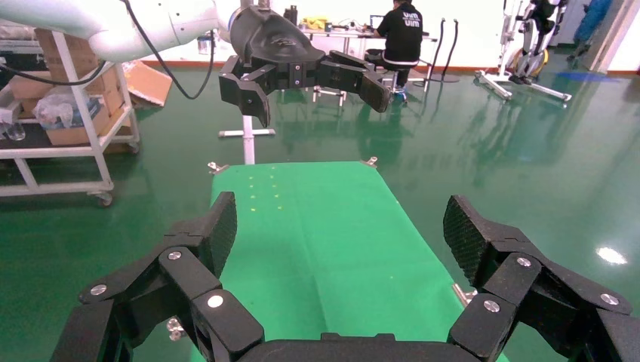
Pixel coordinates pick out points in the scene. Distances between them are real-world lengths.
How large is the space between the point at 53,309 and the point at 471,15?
521.1cm

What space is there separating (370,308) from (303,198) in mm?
461

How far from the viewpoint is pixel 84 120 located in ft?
6.25

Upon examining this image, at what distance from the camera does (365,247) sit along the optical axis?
0.90 m

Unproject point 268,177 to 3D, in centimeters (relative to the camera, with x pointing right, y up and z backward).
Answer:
(-19.8, 2.6, -120.9)

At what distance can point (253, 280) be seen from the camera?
80.6 centimetres

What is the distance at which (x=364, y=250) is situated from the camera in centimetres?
89.4

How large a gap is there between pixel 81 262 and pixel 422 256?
5.601ft

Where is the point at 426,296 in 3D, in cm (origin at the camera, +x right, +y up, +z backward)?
(24.3, -25.9, -76.3)

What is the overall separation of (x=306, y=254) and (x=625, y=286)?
1.89 metres

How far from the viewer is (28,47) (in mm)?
1911

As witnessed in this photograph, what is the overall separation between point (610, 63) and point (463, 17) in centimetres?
249.8

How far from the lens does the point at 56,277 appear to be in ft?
5.22

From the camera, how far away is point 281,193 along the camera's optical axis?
112.3 cm

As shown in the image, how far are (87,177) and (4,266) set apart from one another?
74.1 cm

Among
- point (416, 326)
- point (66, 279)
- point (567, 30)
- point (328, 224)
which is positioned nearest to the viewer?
point (416, 326)

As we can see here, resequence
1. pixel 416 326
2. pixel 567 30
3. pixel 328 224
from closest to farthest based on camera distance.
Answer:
pixel 416 326
pixel 328 224
pixel 567 30

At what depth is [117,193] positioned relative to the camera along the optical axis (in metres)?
2.16

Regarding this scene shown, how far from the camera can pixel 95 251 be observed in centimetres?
173.4

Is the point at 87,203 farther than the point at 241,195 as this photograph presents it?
Yes

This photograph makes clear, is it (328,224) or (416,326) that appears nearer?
(416,326)

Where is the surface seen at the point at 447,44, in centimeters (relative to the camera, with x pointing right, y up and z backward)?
(174.8, 196.9, -457.9)
